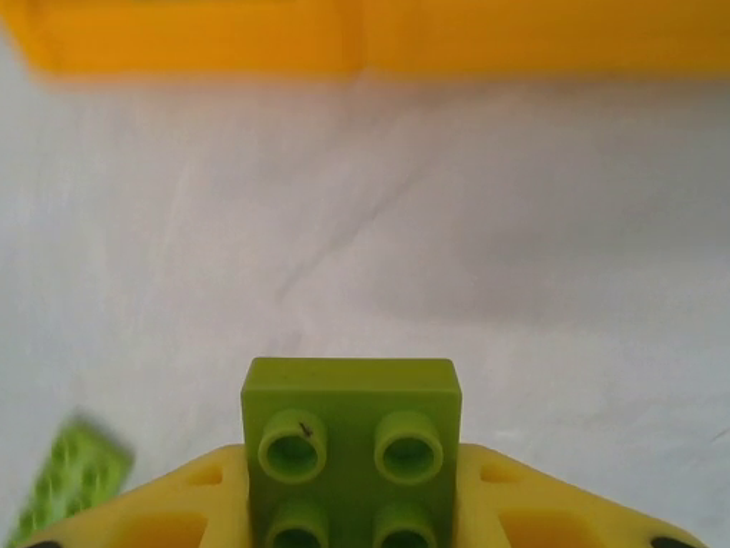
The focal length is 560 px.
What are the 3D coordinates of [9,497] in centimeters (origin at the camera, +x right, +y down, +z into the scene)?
(-15.2, 9.6, 23.4)

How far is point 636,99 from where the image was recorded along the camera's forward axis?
7.01 inches

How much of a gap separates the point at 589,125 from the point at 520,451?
10.8cm

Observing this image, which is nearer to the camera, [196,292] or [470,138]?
[470,138]

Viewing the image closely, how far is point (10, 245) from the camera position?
232 mm

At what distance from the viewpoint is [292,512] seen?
0.080m

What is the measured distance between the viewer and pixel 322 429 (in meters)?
0.078

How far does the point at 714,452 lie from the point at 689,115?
0.104 m

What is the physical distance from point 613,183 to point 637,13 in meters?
0.054

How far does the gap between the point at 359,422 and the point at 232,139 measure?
0.156 metres

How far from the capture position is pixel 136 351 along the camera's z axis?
8.62 inches

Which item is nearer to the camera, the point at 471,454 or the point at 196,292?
the point at 471,454

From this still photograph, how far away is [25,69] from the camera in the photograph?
230 millimetres

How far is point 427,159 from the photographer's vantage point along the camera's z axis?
193 mm

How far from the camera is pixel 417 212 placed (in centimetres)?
19.4

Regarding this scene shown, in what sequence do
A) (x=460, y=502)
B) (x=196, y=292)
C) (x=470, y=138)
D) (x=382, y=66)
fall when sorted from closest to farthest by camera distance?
(x=460, y=502)
(x=382, y=66)
(x=470, y=138)
(x=196, y=292)

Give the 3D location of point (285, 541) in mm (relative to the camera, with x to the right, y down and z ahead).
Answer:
(-12, 39, 82)

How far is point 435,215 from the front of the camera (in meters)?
0.192

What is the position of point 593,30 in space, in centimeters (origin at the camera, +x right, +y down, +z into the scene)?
(5.9, -6.3, 14.7)

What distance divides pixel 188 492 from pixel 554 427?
5.57 inches

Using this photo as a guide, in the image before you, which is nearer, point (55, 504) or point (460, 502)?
point (460, 502)

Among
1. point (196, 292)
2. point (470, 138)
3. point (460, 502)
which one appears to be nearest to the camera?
point (460, 502)
